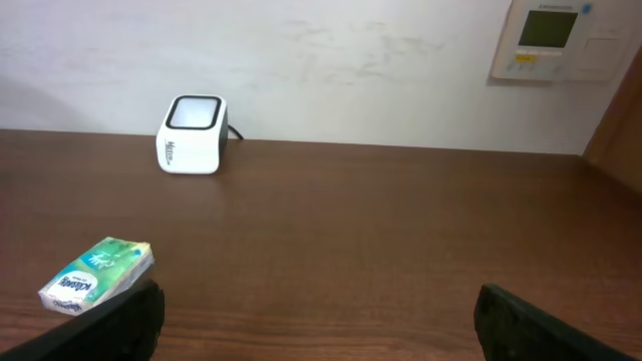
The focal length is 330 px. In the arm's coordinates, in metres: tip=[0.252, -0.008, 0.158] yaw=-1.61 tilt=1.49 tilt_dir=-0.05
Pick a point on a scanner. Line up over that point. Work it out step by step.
Scanner: at (193, 134)
Going straight down, the gripper lands: below the image
Gap right in the image: about -0.179 m
Gap up in the image: about 0.380 m
Image right, in the arm's axes = (cos(yaw), sin(yaw)) = (cos(-1.61), sin(-1.61)) = (-0.039, -0.999)
Image up, in the arm's axes = (-sin(yaw), cos(yaw)) = (0.999, -0.039)
Move = gap right * image right + gap up * image up = -0.179 * (-0.039, -0.999) + 0.380 * (0.999, -0.039) = (0.387, 0.164) m
Target = tip + move = (0.252, -0.008) + (0.387, 0.164) = (0.639, 0.156) m
Distance to move = sqrt(0.387^2 + 0.164^2) = 0.420 m
Lined up to begin with (within 0.02 m)? 0.420 >= 0.02, so no
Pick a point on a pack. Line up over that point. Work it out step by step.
Pack: at (97, 275)
Going straight down, the gripper lands: below the image
Gap right in the image: about -0.182 m
Gap up in the image: about 0.135 m
Image right, in the arm's axes = (cos(yaw), sin(yaw)) = (cos(-1.61), sin(-1.61)) = (-0.039, -0.999)
Image up, in the arm's axes = (-sin(yaw), cos(yaw)) = (0.999, -0.039)
Move = gap right * image right + gap up * image up = -0.182 * (-0.039, -0.999) + 0.135 * (0.999, -0.039) = (0.142, 0.177) m
Target = tip + move = (0.252, -0.008) + (0.142, 0.177) = (0.394, 0.169) m
Distance to move = sqrt(0.142^2 + 0.177^2) = 0.227 m
Lined up to begin with (within 0.02 m)? 0.227 >= 0.02, so no
